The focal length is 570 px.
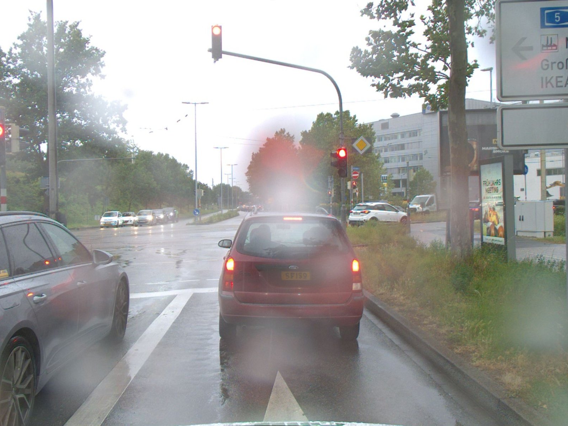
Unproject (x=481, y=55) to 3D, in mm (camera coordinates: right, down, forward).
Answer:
(2386, -1817, 6970)

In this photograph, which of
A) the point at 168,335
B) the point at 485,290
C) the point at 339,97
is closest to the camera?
the point at 168,335

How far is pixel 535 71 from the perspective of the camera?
684cm

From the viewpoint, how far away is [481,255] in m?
10.4

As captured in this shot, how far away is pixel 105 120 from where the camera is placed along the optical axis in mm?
63679

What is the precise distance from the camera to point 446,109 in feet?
23.2

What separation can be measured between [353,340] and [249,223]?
165 cm

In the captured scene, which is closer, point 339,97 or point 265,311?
point 265,311

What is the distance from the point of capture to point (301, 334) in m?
6.05

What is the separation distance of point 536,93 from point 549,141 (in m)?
0.56

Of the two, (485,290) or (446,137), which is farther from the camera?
(485,290)

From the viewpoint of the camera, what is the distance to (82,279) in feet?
16.2

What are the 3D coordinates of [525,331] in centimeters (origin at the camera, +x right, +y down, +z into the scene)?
(263, 124, 633)

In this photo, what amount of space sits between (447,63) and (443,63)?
5 centimetres

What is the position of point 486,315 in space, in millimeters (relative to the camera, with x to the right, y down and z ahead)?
(2418, 1165, 6927)

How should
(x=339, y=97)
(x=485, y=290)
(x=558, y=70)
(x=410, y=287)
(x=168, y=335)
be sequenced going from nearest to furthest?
(x=168, y=335)
(x=558, y=70)
(x=485, y=290)
(x=410, y=287)
(x=339, y=97)

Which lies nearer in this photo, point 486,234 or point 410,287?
point 486,234

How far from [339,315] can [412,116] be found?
2.68 m

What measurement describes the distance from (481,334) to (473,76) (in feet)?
9.87

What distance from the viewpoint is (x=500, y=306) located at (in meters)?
6.99

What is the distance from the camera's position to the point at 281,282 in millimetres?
6107

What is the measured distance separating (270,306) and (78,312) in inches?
79.0

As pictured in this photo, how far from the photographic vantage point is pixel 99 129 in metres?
63.0
